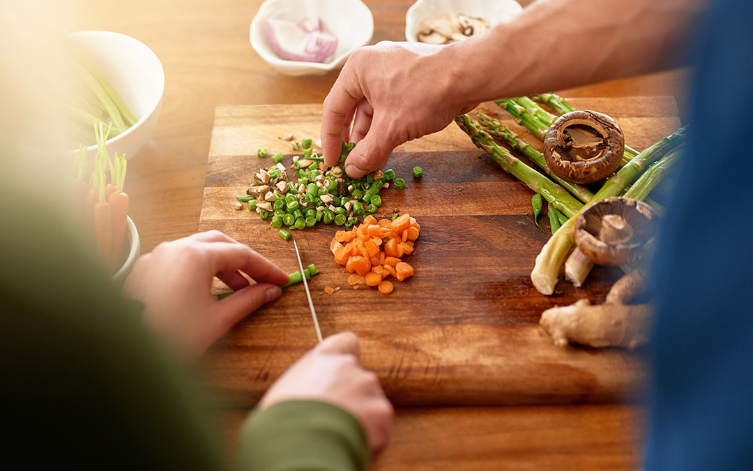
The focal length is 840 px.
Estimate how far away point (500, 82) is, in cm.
61.2
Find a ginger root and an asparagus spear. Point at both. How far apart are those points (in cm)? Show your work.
Ginger root: at (603, 318), depth ≈ 60.8 cm
Asparagus spear: at (609, 189), depth ≈ 69.3 cm
Difference in the image plane ≈ 10.2 cm
Depth difference = 69.3 - 60.8 = 8.5 cm
Distance = √(difference in the image plane² + depth difference²) = √(10.2² + 8.5²) = 13.3 cm
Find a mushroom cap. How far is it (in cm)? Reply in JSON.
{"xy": [614, 231], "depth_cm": 63.2}
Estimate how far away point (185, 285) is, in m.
0.588
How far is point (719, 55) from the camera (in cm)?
41.2
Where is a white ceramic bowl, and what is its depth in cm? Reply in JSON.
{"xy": [128, 84], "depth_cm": 77.6}
